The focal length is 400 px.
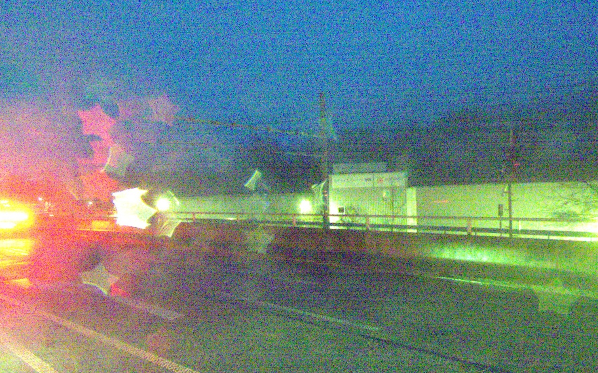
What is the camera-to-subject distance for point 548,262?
6816 mm

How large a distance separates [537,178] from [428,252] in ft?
133

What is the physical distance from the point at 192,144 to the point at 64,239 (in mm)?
7379

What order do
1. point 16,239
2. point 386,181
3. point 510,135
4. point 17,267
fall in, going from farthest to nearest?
point 386,181, point 16,239, point 510,135, point 17,267

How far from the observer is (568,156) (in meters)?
26.0

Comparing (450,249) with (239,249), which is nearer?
(450,249)

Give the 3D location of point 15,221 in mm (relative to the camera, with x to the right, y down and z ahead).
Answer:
(-12517, 1485, 17274)

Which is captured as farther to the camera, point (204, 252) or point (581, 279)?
point (204, 252)

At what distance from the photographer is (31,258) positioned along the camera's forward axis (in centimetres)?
1108

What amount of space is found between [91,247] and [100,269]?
552cm

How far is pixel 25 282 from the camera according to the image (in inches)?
296

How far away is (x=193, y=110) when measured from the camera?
2.20m

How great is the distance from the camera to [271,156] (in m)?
25.6

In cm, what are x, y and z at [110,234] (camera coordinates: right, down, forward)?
(-791, 195, 1658)

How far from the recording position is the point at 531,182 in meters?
42.3

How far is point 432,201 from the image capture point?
4336 cm

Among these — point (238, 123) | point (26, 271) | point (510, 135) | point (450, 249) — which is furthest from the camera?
point (238, 123)

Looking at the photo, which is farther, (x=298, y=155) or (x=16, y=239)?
(x=298, y=155)

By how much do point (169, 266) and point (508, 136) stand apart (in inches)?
468

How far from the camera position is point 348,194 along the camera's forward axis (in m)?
51.1

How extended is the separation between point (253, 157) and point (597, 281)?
1997 cm

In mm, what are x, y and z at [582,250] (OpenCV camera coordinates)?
(4500, 1001, 6588)

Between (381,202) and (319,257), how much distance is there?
4210 centimetres
